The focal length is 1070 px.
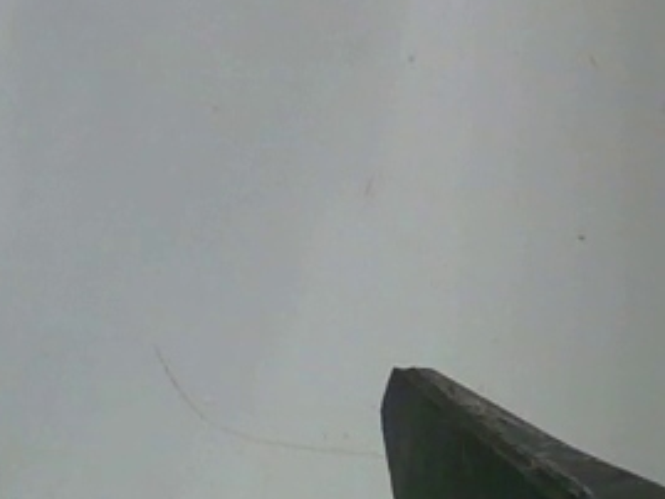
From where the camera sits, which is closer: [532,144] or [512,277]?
[512,277]

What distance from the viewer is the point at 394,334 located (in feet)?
1.317

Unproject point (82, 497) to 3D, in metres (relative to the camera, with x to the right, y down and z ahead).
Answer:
(-0.085, 0.085, 0.352)

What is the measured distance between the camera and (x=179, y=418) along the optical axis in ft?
1.219

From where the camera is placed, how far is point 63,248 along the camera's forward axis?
0.395 m

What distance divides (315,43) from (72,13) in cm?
10.4

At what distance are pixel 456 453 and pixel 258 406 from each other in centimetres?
25.7

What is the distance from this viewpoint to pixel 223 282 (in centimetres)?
40.0

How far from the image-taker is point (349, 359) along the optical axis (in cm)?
39.3

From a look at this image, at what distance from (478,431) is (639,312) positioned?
31.5 cm

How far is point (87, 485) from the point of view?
35.4cm

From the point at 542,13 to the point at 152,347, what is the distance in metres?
0.228

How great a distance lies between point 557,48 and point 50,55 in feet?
0.697

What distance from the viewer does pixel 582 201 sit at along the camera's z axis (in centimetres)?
44.2

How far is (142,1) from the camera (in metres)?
0.457

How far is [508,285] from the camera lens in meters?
0.419

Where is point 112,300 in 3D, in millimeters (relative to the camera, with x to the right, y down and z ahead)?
(-82, 19, 388)

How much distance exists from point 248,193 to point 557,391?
0.133m

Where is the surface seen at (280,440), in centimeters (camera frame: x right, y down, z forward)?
(-1.9, 6.7, 37.4)
